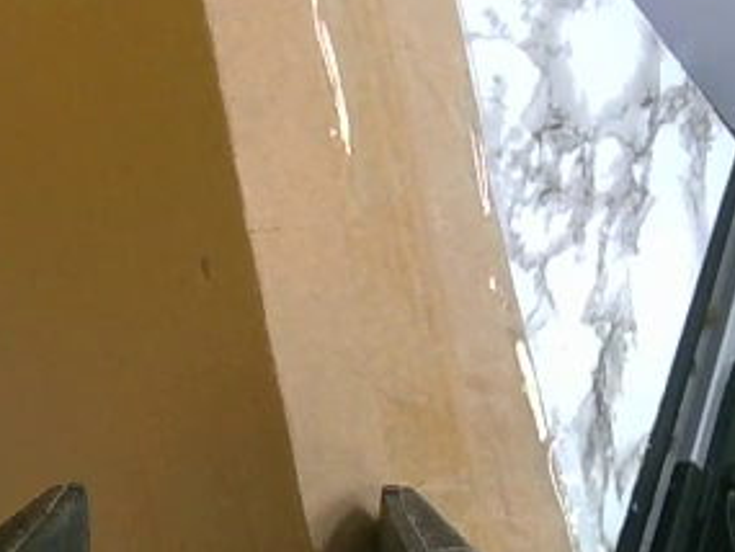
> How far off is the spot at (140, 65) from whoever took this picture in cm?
Around 16.8cm
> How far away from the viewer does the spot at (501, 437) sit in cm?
Around 17.3cm
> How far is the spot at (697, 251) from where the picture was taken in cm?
Around 61.0cm
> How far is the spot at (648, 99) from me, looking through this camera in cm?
Around 62.1cm
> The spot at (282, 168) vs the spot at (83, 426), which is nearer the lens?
The spot at (282, 168)
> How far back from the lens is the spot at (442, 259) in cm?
Around 17.6cm
